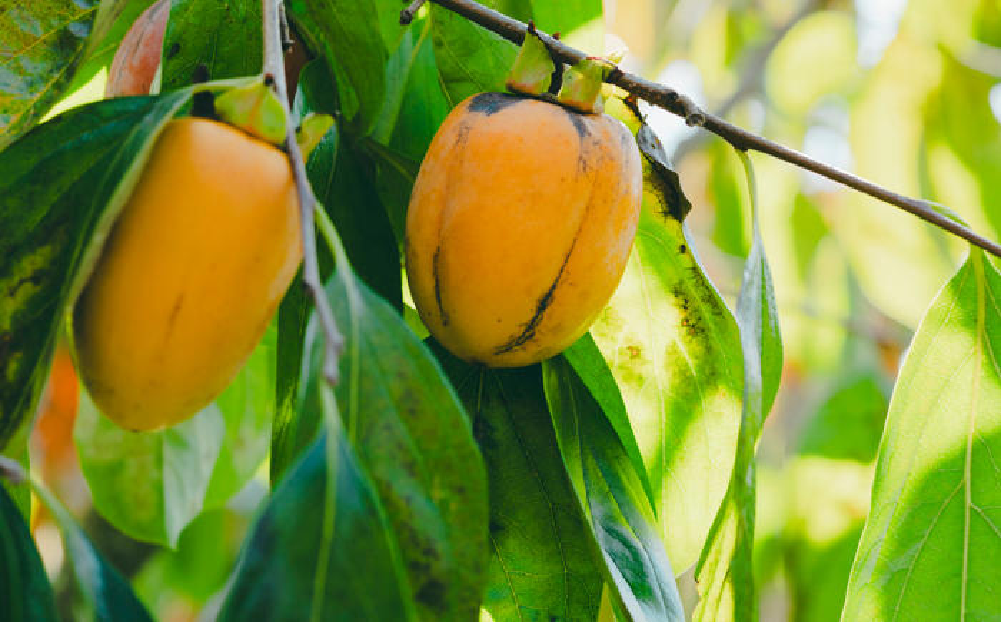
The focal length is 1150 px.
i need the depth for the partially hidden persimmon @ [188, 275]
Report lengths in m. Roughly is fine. approximately 0.23 m
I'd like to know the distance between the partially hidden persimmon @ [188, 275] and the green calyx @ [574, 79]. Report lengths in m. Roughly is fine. approximately 0.11 m
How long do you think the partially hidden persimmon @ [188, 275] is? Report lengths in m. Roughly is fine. approximately 0.06 m
